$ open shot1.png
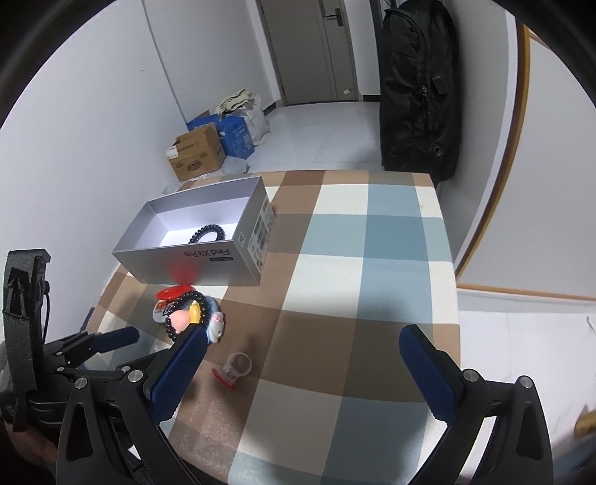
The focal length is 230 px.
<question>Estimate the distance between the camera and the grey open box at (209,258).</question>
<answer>18.7cm.</answer>
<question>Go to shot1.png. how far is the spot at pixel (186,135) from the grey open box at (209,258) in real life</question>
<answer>120.9cm.</answer>
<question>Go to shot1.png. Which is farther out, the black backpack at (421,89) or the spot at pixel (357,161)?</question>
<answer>The spot at pixel (357,161).</answer>
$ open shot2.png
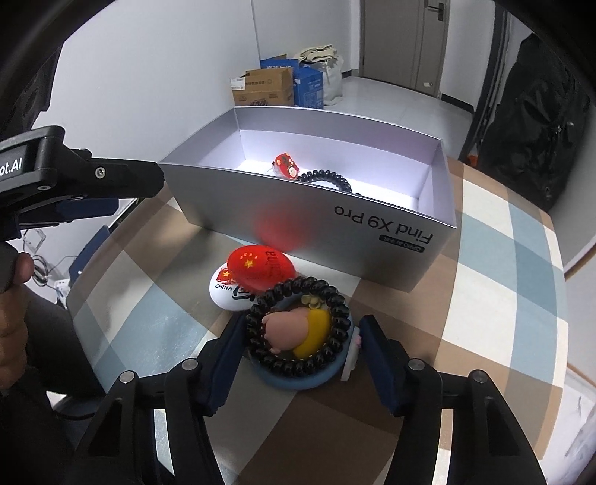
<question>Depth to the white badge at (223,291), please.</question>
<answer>13.1cm.</answer>
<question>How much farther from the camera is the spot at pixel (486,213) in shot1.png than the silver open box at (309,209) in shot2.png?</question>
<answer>18.4cm.</answer>
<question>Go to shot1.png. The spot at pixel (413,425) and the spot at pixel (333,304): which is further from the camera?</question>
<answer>The spot at pixel (333,304).</answer>
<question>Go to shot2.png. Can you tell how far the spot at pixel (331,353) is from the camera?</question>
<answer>10.0cm.</answer>
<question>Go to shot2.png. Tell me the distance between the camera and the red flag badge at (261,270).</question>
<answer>12.4cm.</answer>
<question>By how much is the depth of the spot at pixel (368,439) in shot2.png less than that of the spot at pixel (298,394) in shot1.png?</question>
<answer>5.7cm.</answer>
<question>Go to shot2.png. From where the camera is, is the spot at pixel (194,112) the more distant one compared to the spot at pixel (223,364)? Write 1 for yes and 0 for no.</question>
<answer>1</answer>
